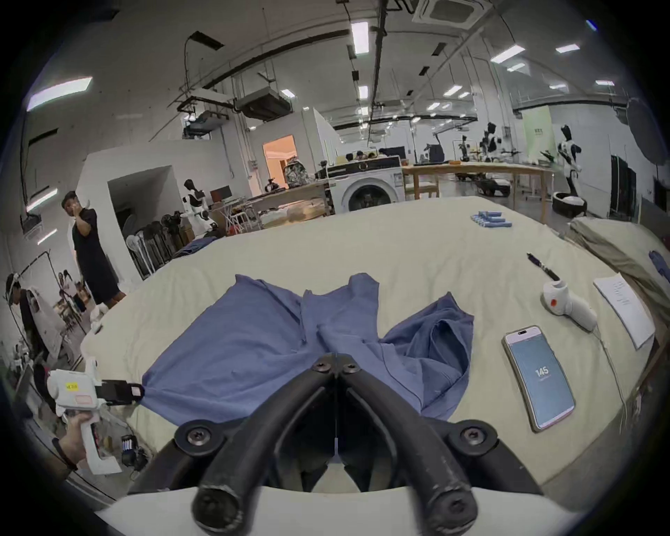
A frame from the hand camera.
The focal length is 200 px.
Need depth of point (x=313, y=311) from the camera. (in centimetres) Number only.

38.0

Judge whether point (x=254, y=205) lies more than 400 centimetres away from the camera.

No

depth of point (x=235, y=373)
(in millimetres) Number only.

269

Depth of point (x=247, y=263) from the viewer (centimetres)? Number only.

69.6

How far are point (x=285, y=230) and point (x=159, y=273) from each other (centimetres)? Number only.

83.0

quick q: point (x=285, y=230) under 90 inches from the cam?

Yes

